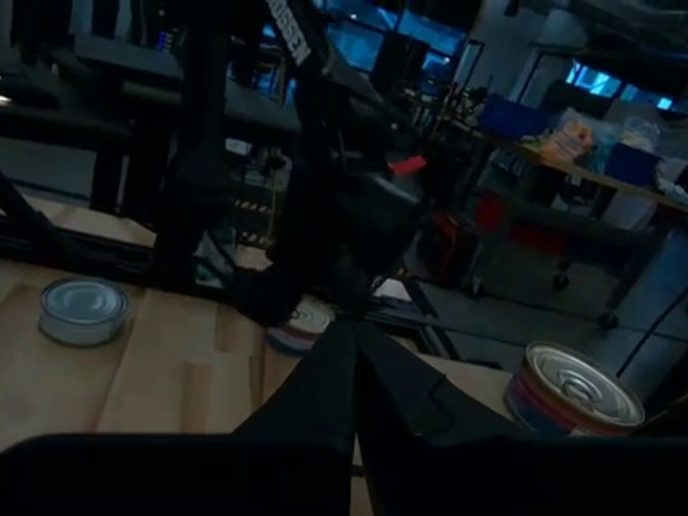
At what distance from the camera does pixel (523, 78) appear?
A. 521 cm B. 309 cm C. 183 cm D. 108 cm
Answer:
A
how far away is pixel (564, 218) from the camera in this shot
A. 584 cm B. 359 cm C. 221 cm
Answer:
B
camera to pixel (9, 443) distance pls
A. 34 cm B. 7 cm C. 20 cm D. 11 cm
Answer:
A
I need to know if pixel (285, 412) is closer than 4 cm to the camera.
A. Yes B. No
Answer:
B
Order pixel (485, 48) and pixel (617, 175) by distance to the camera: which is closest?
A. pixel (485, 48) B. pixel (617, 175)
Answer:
B
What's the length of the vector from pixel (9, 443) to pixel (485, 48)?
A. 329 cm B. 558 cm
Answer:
B
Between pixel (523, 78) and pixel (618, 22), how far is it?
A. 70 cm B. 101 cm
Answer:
B
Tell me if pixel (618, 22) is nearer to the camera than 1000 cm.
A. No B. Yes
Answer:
B
